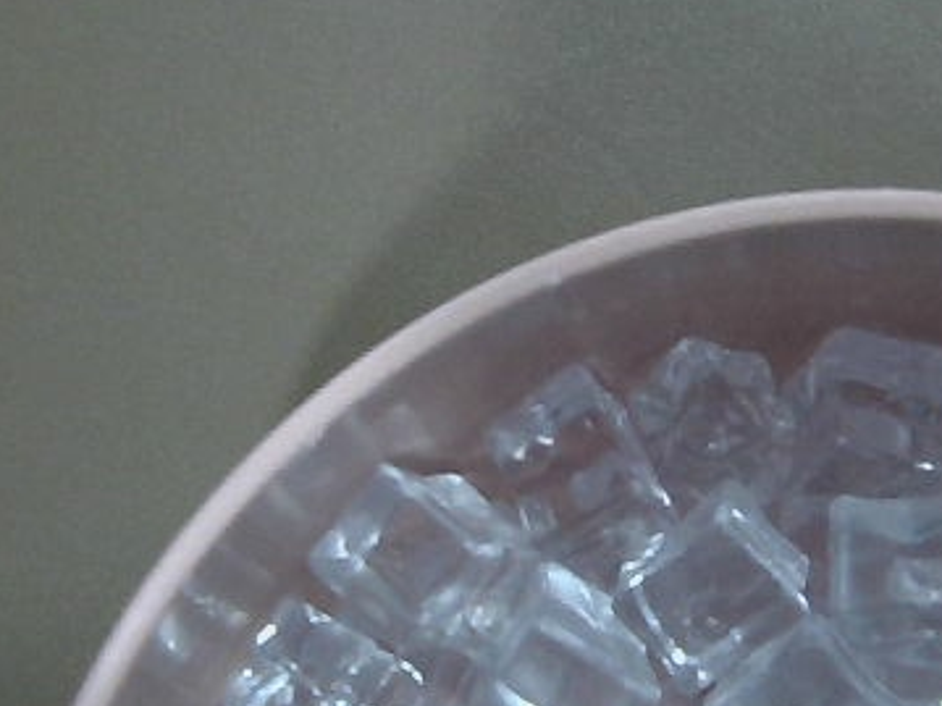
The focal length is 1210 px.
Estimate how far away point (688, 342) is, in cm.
19.2
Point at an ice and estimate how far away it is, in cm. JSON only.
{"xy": [715, 591], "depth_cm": 18.8}
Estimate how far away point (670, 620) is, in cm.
18.7
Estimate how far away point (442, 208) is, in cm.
23.3
